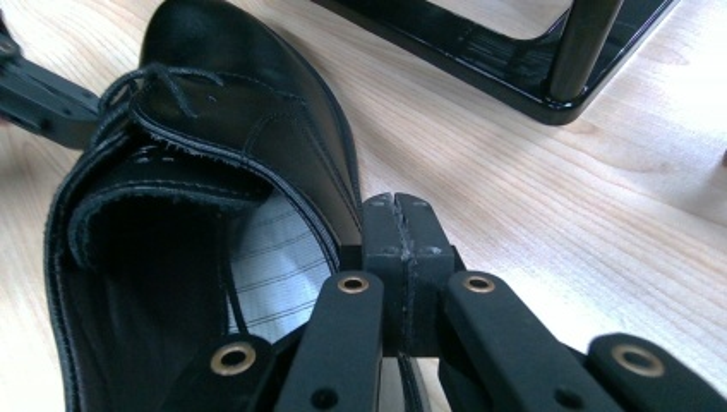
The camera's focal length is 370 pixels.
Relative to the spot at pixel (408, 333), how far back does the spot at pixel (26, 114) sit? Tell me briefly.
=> Estimated 7.4 cm.
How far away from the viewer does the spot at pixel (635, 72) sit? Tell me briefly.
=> Close to 18.7 cm.
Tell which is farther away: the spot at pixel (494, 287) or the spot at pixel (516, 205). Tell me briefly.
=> The spot at pixel (516, 205) is the farther one.
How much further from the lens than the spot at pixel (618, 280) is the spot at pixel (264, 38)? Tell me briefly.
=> 4.6 cm.
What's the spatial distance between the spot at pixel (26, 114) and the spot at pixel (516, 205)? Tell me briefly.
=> ~21.9 cm
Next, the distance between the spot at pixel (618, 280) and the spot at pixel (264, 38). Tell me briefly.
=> approx 20.2 cm
